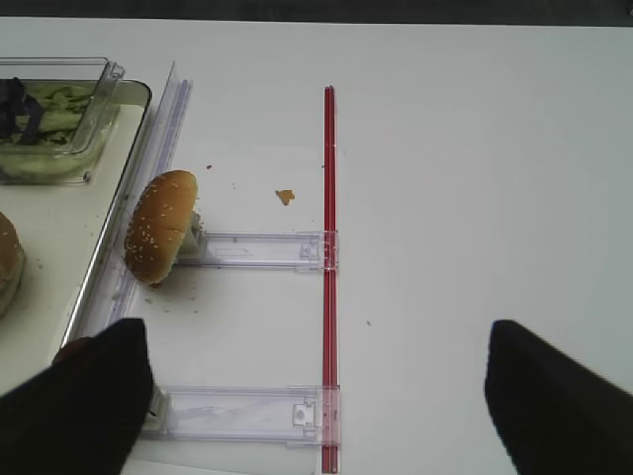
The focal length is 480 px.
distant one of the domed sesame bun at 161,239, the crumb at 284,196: the crumb
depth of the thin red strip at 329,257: 41 centimeters
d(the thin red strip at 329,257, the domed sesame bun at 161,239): 14 centimeters
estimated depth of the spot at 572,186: 46 centimeters
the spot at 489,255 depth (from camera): 41 centimeters
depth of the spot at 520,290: 39 centimeters
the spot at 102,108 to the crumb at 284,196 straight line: 20 centimeters
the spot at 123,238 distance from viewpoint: 42 centimeters
